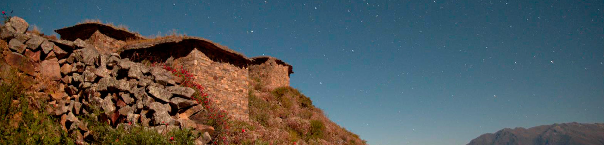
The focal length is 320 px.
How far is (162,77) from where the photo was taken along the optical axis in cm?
853

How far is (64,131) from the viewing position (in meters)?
7.70

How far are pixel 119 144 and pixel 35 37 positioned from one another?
4.92m

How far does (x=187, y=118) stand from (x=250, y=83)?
14903mm

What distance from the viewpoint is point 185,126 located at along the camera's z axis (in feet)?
24.8

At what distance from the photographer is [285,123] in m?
16.9

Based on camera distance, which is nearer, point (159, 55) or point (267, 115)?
point (159, 55)

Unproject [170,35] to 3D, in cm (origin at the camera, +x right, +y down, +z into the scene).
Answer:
(-587, -164, 1410)

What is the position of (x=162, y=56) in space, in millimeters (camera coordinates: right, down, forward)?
(-5633, -654, 12766)

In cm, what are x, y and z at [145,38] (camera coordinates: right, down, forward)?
(-772, -166, 1551)

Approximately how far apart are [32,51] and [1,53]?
2.16 ft

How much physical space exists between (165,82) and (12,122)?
3.41 meters

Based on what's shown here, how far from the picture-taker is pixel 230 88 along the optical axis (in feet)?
43.9

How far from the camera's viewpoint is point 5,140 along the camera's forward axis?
22.9ft

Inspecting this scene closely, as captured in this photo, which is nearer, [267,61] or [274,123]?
[274,123]

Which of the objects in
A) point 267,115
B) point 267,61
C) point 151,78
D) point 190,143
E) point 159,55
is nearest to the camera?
point 190,143

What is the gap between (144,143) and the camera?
6.81 metres

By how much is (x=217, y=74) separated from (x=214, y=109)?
3.54 metres

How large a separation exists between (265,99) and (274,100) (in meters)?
0.82

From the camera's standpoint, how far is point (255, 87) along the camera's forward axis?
22.8m

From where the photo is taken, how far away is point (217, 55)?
43.4 ft

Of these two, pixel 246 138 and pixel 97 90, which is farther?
pixel 246 138

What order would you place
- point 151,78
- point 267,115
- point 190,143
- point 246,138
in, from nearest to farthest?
point 190,143, point 151,78, point 246,138, point 267,115
